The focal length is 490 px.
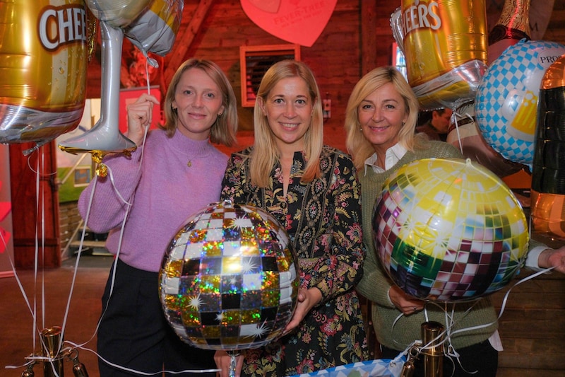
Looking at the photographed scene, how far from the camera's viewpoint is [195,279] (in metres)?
0.84

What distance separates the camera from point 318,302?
48.6 inches

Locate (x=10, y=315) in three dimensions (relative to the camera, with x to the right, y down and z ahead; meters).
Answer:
(-2.36, 1.10, 4.23)

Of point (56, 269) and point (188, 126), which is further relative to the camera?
point (56, 269)

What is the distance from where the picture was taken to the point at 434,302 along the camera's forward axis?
1.10 metres

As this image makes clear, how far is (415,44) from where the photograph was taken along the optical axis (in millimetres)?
1367

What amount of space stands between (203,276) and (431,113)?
270cm

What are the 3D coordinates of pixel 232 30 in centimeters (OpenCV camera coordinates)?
(-51, -160, 493)

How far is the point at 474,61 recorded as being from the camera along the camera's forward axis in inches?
51.8

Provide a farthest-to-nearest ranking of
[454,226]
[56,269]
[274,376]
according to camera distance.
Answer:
1. [56,269]
2. [274,376]
3. [454,226]

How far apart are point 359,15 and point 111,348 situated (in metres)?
4.12

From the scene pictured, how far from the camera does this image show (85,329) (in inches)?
148

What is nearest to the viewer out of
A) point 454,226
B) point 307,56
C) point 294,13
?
point 454,226

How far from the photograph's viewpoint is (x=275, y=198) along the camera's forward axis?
144 centimetres

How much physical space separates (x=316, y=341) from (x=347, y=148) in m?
0.64

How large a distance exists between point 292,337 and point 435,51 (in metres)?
0.90

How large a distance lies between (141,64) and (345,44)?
80.4 inches

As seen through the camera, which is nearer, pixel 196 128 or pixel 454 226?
pixel 454 226

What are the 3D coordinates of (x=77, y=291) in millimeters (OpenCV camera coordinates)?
(-2067, 1032, 4895)

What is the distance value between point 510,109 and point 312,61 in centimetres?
383

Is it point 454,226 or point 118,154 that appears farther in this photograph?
point 118,154

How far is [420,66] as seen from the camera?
137cm

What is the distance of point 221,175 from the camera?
159 centimetres
